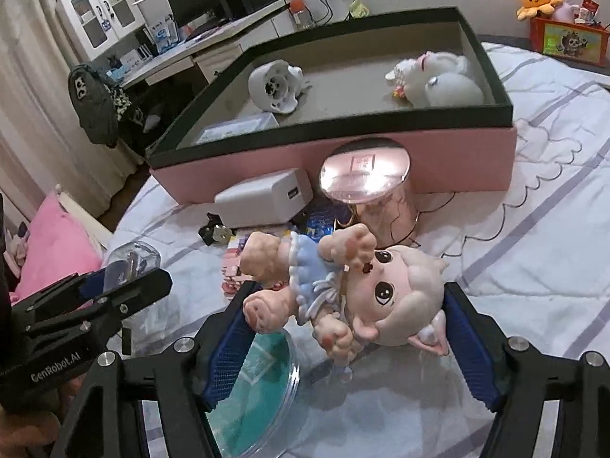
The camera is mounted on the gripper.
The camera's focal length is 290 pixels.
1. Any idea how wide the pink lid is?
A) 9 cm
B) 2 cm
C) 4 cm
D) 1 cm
C)
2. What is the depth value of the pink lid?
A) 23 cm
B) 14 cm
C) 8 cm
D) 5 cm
B)
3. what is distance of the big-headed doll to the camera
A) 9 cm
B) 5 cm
A)
